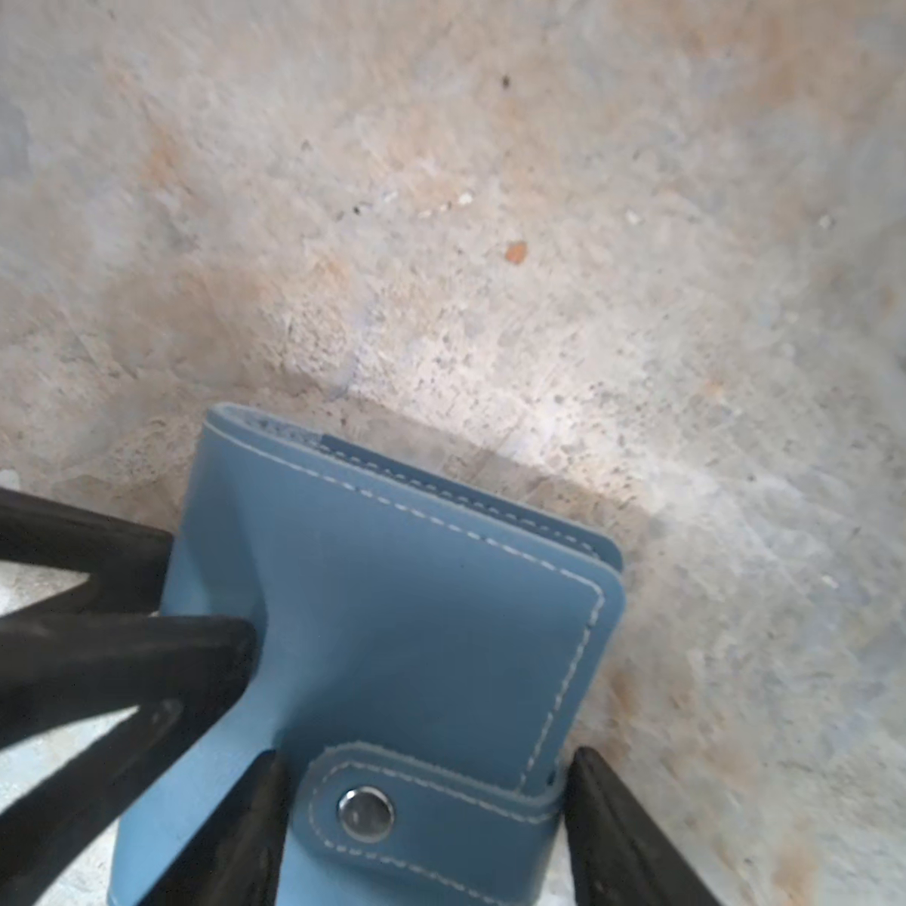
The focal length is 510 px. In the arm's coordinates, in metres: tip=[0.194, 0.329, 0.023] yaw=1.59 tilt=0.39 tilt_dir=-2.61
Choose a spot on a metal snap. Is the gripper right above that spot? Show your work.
Metal snap: at (365, 812)
Where the gripper would land: (412, 781)
Gap right in the picture ≈ -0.006 m
Gap up in the picture ≈ 0.000 m
Picture right, in the arm's axes = (cos(yaw), sin(yaw)) = (cos(1.59), sin(1.59)) = (-0.019, 1.000)
Picture up, in the arm's axes = (-sin(yaw), cos(yaw)) = (-1.000, -0.019)
Move = gap right × picture right + gap up × picture up = -0.006 × (-0.019, 1.000) + 0.000 × (-1.000, -0.019) = (0.000, -0.006) m
New position = tip + move = (0.194, 0.329) + (0.000, -0.006) = (0.194, 0.323) m
Distance to move = √(0.000² + (-0.006)²) = 0.006 m
Lined up (within 0.02 m)? 0.006 < 0.02, so yes
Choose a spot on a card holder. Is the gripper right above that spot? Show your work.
Card holder: at (394, 627)
Where the gripper would land: (412, 781)
Gap right in the picture ≈ -0.001 m
Gap up in the picture ≈ 0.030 m
Picture right, in the arm's axes = (cos(yaw), sin(yaw)) = (cos(1.59), sin(1.59)) = (-0.019, 1.000)
Picture up, in the arm's axes = (-sin(yaw), cos(yaw)) = (-1.000, -0.019)
Move = gap right × picture right + gap up × picture up = -0.001 × (-0.019, 1.000) + 0.030 × (-1.000, -0.019) = (-0.030, -0.002) m
New position = tip + move = (0.194, 0.329) + (-0.030, -0.002) = (0.164, 0.327) m
Distance to move = √((-0.030)² + (-0.002)²) = 0.030 m
Lined up (within 0.02 m)? 0.030 ≥ 0.02, so no
